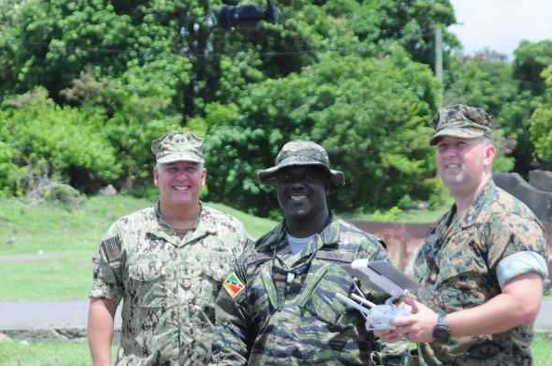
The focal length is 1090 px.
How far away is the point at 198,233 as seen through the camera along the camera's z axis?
15.0ft

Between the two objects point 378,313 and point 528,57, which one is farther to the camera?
point 528,57

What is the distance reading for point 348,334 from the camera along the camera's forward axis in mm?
3918

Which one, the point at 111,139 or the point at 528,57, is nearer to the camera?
the point at 111,139

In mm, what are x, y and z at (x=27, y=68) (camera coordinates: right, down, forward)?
(-8991, -4161, 39312)

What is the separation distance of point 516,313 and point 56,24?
1443 inches

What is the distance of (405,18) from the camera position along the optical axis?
154 ft

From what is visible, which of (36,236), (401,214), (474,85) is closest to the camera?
(36,236)

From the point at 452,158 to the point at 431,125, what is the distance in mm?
347

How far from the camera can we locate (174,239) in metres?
4.54

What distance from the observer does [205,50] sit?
40.4 meters

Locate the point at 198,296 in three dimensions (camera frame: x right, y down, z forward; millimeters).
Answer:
(-320, 465, 4466)

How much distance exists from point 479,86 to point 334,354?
4589 centimetres

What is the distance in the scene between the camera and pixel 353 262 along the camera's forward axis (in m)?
3.67

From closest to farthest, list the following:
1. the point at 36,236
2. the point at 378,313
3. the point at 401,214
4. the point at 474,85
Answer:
the point at 378,313
the point at 36,236
the point at 401,214
the point at 474,85

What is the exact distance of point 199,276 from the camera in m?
4.48

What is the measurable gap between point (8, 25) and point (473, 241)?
44.9 m

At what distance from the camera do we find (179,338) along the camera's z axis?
4.42 meters

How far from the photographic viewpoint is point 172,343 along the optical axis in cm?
441

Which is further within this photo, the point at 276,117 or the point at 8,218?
the point at 276,117

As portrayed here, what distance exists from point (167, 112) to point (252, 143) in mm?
3305

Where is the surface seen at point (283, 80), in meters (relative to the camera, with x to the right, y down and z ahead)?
(0.25, -3.50, 37.19)

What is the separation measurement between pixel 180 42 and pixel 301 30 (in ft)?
14.6
